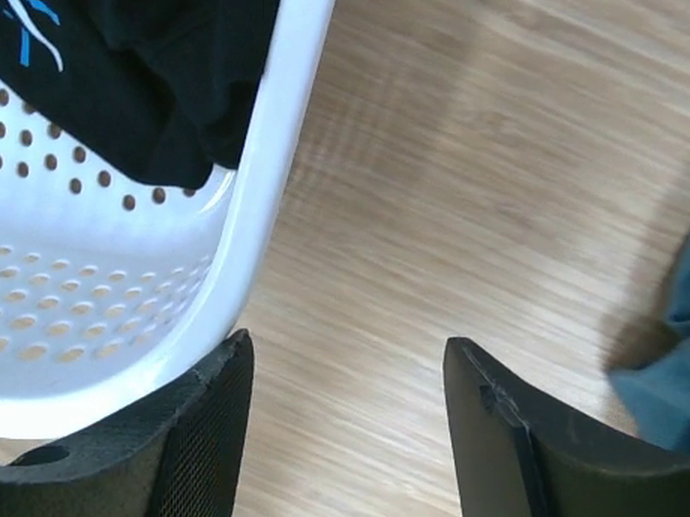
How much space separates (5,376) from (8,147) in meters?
0.097

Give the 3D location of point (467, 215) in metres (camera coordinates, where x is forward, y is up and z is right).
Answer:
(0.203, 0.015, 0.042)

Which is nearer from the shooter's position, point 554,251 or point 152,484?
point 152,484

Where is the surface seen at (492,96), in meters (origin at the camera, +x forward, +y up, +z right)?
(0.192, 0.053, 0.048)

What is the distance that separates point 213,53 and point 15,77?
0.075m

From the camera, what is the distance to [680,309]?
0.607 feet

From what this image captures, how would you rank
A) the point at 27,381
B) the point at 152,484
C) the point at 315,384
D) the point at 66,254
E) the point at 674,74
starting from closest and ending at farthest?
the point at 152,484 → the point at 27,381 → the point at 674,74 → the point at 66,254 → the point at 315,384

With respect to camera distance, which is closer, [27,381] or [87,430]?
[87,430]

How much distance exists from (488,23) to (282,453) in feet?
0.583

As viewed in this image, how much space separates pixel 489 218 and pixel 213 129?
0.095 meters

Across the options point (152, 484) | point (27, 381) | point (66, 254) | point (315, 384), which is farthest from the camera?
point (315, 384)

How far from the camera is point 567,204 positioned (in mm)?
196

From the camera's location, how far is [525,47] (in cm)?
18.7

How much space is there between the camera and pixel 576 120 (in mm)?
189

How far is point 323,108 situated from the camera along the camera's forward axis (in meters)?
0.203

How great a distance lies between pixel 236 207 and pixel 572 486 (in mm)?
81

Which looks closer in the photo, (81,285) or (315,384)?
(81,285)

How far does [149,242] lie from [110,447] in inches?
5.33

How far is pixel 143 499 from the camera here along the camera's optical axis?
0.070 m

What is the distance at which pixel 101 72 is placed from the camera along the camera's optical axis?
0.611 feet

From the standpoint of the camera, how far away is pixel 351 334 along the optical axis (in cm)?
22.1

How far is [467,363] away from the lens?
0.390 ft

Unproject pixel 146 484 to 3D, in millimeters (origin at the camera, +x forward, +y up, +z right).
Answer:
(71, -28, -24)
